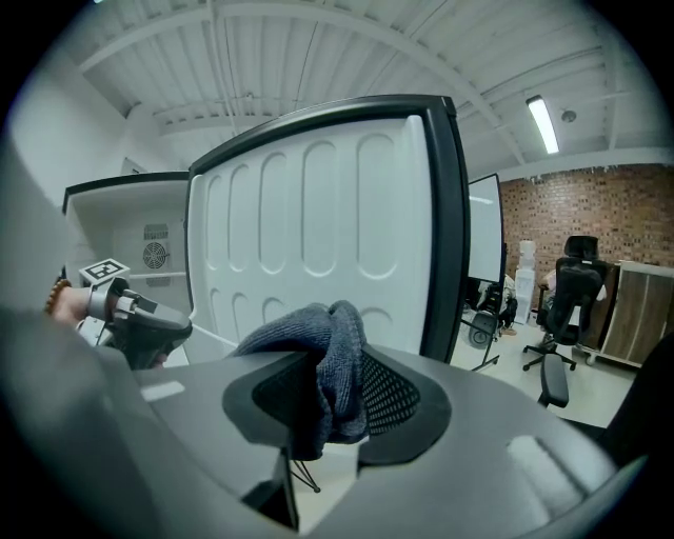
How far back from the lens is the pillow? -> I can't tell, because I don't see any pillow.
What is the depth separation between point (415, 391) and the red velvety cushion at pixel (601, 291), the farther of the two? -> There isn't a red velvety cushion in this view.
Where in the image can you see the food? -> I'd need a view that shows the food, and this one doesn't.
Find which of point (410, 359) and point (478, 202) lies farther from the camera. -> Point (478, 202).
Find the cloth and give the pixel. -> (322, 347)
